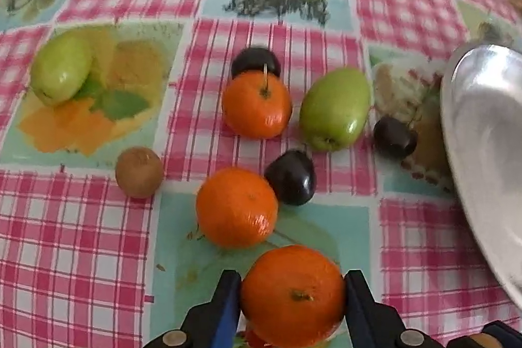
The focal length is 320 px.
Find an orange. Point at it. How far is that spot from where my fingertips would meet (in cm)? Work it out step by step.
Where the fingertips would meet: at (288, 280), depth ≈ 13.1 cm
Orange: at (291, 298), depth ≈ 10.0 cm
Ahead = object depth - fingertip depth = 10.0 - 13.1 = -3.1 cm
Right of the fingertips ≈ 0.1 cm
Down from the fingertips ≈ -0.2 cm
Distance = √(ahead² + right² + down²) = √((-3.1)² + 0.1² + (-0.2)²) = 3.1 cm
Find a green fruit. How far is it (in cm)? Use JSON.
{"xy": [335, 110], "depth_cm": 15.1}
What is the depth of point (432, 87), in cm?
21.1
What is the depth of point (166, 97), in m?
0.17
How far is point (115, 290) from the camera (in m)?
0.14
